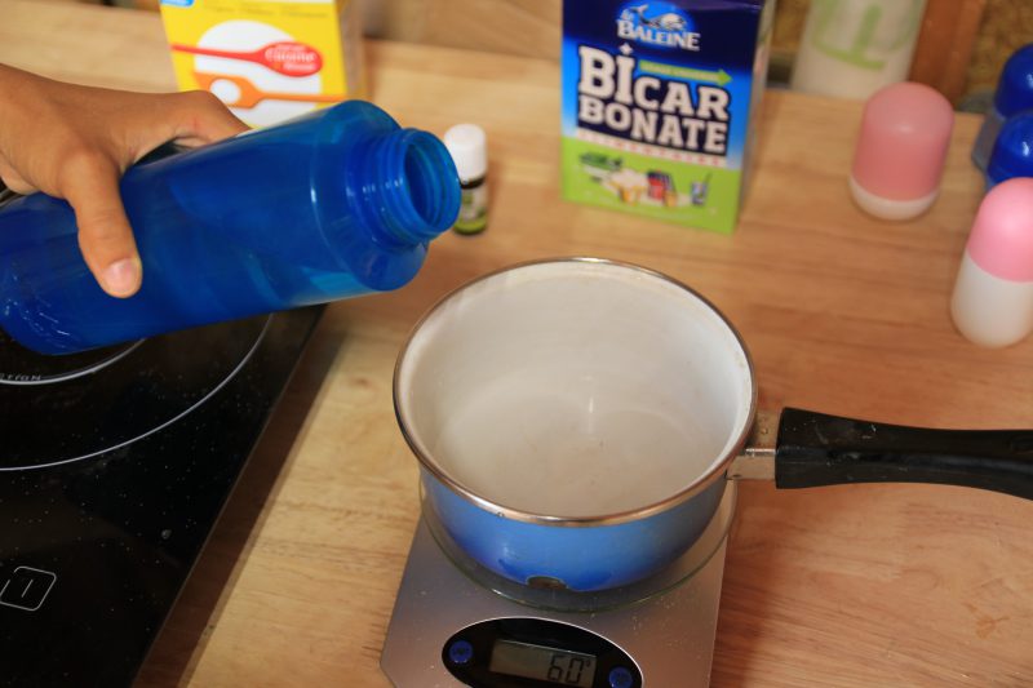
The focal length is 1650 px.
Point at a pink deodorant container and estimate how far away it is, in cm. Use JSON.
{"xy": [901, 151], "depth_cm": 94.1}
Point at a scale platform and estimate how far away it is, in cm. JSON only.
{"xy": [554, 624], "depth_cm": 75.1}
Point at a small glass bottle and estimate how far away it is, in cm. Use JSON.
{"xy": [470, 174], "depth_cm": 95.1}
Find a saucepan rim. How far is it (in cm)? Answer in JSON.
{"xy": [554, 519], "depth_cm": 69.1}
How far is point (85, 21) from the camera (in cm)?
115.7
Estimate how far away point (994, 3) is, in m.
1.118
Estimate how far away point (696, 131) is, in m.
0.919
